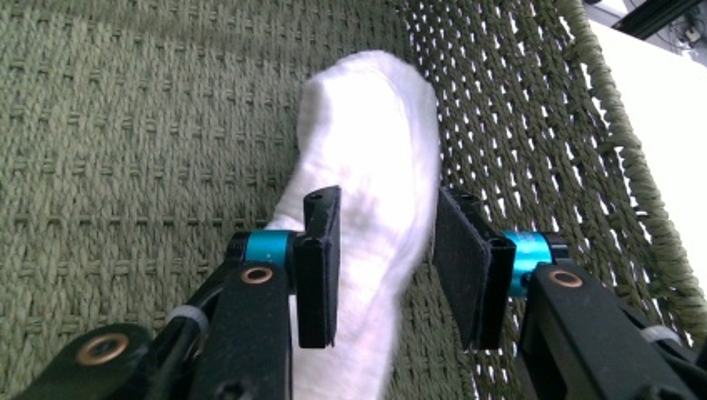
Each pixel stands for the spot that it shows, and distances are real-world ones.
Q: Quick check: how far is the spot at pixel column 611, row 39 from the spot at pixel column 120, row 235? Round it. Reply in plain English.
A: Straight-line distance, the spot at pixel column 611, row 39 to the spot at pixel column 120, row 235: 58 cm.
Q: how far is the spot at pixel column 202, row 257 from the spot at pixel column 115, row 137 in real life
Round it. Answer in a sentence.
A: The Euclidean distance from the spot at pixel column 115, row 137 to the spot at pixel column 202, row 257 measures 7 cm.
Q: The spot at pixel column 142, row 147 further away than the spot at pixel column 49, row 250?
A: Yep.
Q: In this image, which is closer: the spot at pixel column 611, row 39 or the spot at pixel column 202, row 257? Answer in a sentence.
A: Checking the spot at pixel column 611, row 39 against the spot at pixel column 202, row 257, the one with less depth is the spot at pixel column 202, row 257.
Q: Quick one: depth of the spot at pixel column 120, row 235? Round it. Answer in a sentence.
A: The camera sees the spot at pixel column 120, row 235 at a depth of 15 cm.
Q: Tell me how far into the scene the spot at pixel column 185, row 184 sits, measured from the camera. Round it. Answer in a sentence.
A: The spot at pixel column 185, row 184 has a depth from the camera of 17 cm.
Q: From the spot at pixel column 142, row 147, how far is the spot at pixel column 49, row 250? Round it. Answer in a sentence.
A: The spot at pixel column 142, row 147 and the spot at pixel column 49, row 250 sit about 6 cm from each other.
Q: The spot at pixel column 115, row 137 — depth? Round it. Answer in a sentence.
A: From the lens, the spot at pixel column 115, row 137 is about 17 cm away.
